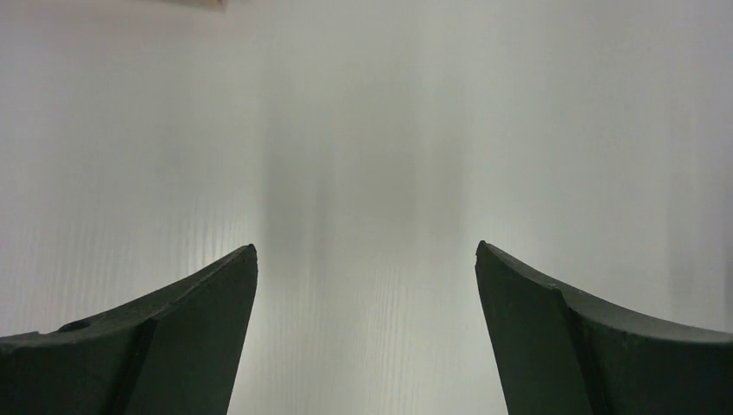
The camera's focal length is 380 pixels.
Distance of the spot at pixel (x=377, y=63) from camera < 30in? yes
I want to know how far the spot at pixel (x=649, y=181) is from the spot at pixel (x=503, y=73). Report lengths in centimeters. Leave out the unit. 18.1
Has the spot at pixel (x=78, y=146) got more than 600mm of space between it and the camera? no
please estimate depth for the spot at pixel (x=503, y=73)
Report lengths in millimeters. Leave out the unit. 325
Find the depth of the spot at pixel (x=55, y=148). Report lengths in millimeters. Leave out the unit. 244
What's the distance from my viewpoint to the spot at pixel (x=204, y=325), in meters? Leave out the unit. 0.099
